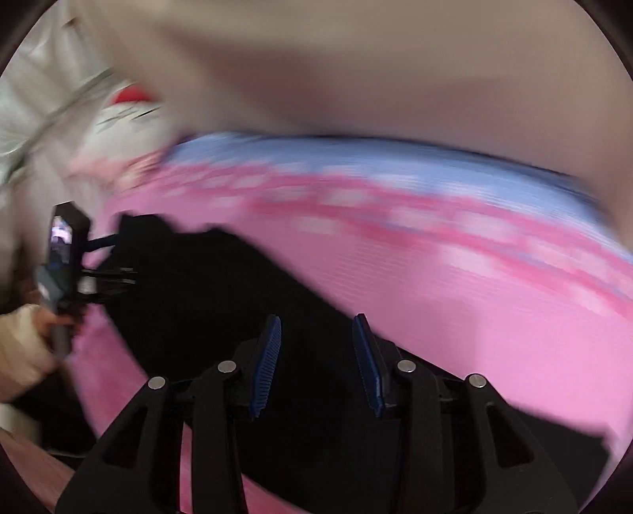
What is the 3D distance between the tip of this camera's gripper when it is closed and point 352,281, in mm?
145

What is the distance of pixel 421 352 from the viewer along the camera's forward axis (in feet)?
0.672

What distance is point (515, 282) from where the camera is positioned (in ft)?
0.690

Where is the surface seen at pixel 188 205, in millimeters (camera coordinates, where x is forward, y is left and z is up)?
(450, 265, 108)

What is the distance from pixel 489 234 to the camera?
0.251 meters

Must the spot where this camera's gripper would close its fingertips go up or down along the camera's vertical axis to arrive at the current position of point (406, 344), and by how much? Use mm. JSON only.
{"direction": "down", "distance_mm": 48}

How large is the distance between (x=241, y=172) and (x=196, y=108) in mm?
298

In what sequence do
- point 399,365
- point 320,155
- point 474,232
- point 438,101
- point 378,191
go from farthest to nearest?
point 320,155 → point 378,191 → point 474,232 → point 438,101 → point 399,365

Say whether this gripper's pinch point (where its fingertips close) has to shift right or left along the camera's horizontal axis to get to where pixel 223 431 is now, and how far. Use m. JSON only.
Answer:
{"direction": "left", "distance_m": 0.025}

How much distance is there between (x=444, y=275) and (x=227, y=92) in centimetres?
51.0

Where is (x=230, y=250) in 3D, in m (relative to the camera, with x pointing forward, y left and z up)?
(0.310, 0.113, 0.009)

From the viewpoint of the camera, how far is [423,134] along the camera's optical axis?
0.288 metres

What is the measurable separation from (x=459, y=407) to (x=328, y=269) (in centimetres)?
23.1

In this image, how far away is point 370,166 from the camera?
0.371 meters

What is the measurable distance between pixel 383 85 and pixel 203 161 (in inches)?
19.87

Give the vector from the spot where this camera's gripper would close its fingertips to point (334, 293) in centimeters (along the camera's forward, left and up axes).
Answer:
(13.6, -1.9, -0.3)

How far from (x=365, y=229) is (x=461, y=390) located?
0.254 metres

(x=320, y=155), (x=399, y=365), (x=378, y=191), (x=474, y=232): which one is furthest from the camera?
(x=320, y=155)

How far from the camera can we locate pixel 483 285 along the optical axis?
0.222 metres

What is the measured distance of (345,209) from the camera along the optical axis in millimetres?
334

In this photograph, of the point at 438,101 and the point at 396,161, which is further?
the point at 396,161

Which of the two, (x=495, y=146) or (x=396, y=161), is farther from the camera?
(x=396, y=161)

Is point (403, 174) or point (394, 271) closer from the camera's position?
point (394, 271)

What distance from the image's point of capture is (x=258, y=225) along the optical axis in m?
0.359

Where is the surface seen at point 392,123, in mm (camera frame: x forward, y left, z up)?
(296, -108, 190)

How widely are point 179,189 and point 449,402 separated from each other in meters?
0.618

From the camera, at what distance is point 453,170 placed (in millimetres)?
317
